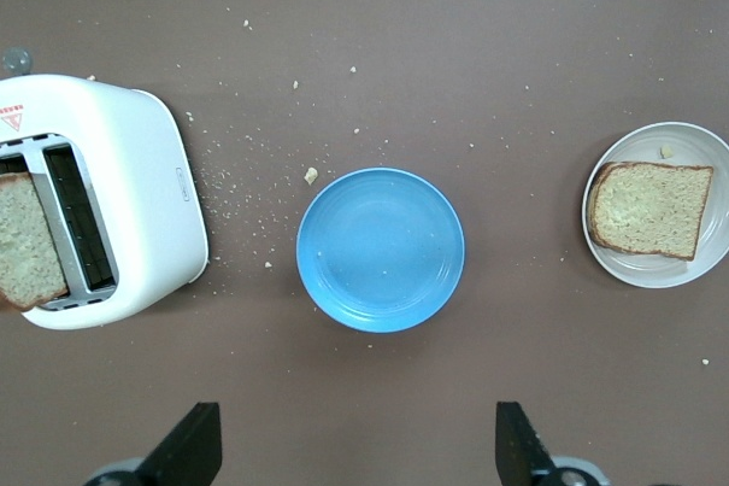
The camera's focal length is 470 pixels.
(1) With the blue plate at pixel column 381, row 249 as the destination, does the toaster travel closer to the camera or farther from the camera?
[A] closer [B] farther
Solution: B
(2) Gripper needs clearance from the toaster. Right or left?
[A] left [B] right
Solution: B
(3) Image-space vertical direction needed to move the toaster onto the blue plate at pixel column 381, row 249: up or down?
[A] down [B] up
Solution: A
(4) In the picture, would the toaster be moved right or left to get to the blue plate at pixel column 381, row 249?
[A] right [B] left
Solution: A
